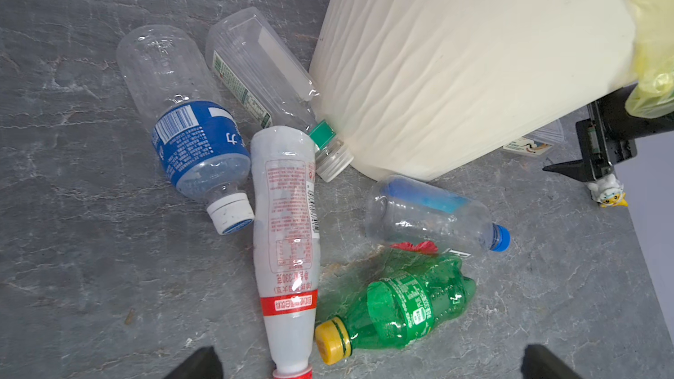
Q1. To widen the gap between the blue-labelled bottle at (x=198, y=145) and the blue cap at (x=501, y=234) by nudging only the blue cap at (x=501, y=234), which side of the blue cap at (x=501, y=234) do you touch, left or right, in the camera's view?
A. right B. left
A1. B. left

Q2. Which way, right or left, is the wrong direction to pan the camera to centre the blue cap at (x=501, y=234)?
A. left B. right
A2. A. left

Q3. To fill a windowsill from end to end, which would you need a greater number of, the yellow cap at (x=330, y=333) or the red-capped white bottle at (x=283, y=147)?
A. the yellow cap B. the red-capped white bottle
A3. A. the yellow cap

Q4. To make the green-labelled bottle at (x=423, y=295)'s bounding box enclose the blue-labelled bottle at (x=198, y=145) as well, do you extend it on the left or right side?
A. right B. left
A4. B. left

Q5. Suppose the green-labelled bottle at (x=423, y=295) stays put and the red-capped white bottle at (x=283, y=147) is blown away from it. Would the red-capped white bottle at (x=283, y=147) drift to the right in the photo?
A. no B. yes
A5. A. no

